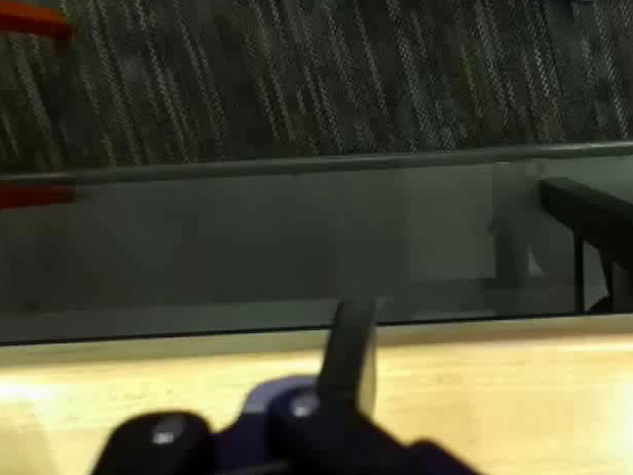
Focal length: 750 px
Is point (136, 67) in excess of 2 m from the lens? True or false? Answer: false
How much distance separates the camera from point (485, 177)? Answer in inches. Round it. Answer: roughly 50 in
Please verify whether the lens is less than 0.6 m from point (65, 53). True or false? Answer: false
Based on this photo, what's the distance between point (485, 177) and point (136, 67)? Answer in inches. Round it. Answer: roughly 24 in
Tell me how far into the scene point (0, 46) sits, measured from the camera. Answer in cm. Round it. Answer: roughly 133 cm
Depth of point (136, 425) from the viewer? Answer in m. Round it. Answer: roughly 0.11 m
